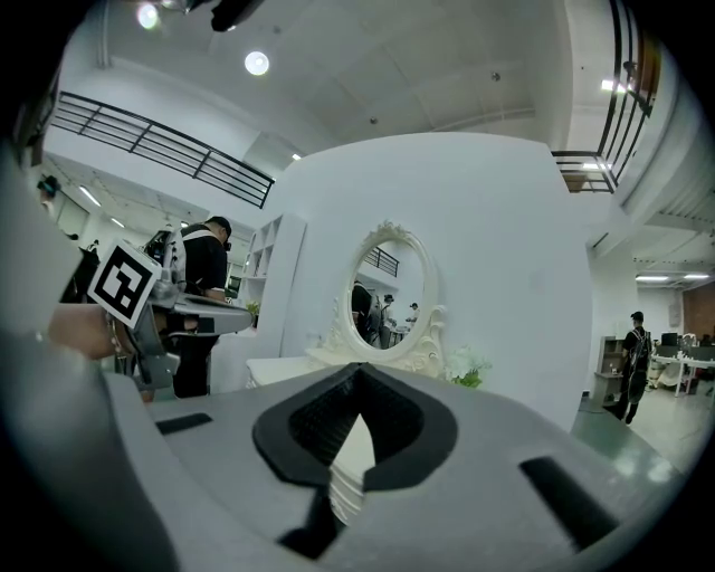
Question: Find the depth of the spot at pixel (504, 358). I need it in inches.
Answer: Estimated at 18.3 in.

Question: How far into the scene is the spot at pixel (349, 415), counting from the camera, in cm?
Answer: About 8.9 cm.

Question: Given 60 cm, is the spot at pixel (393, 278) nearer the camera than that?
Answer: No.

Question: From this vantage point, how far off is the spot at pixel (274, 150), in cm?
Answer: That's 363.1 cm.

